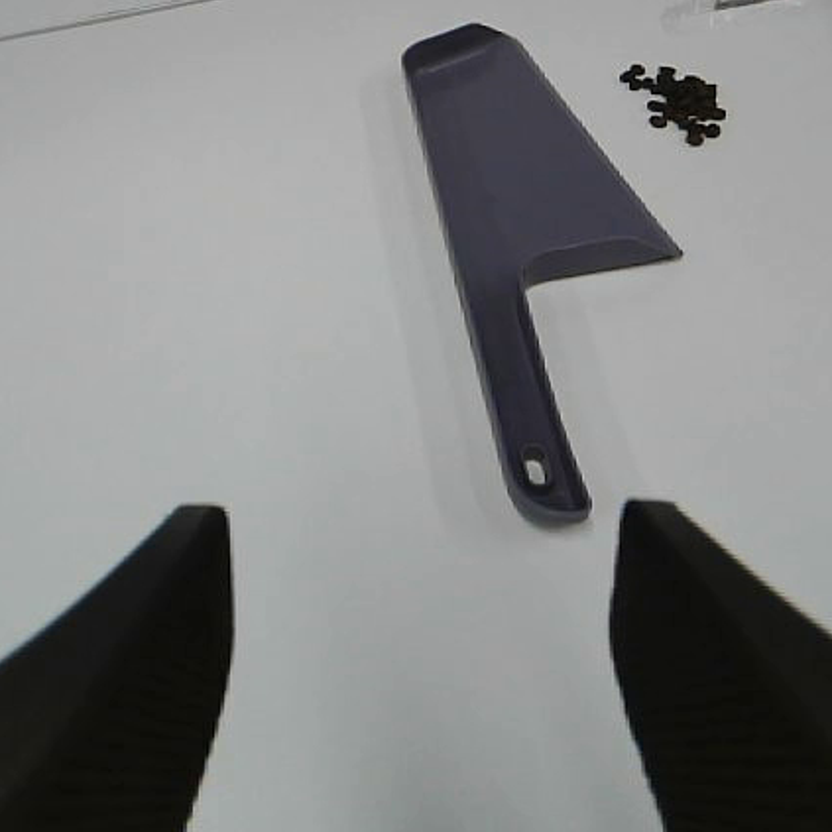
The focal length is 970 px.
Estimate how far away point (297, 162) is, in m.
0.57
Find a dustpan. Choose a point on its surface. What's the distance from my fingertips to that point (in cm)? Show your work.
Where the fingertips would meet: at (418, 572), depth ≈ 12.1 cm
Dustpan: at (532, 225), depth ≈ 52.0 cm
Ahead = object depth − fingertip depth = 52.0 − 12.1 = 39.9 cm
Right of the fingertips ≈ 6.1 cm
Down from the fingertips ≈ -8.1 cm
Straight-line distance = √(ahead² + right² + down²) = √(39.9² + 6.1² + (-8.1)²) = 41.2 cm
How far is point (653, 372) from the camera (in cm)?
45.6
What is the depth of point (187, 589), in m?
0.10
